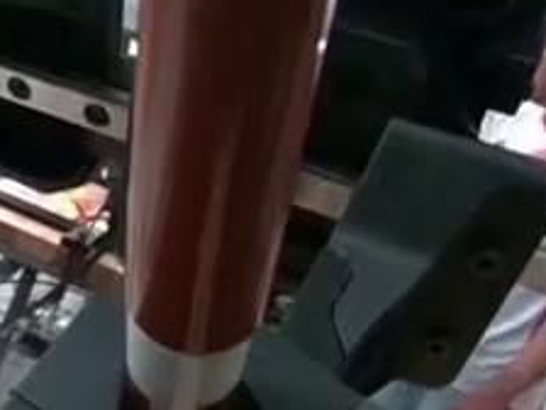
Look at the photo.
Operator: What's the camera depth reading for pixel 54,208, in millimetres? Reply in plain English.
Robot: Close to 1833 mm.
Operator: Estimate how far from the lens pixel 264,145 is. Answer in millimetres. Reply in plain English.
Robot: Roughly 60 mm from the viewpoint.
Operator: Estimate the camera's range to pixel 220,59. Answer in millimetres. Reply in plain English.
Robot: It's about 55 mm away.
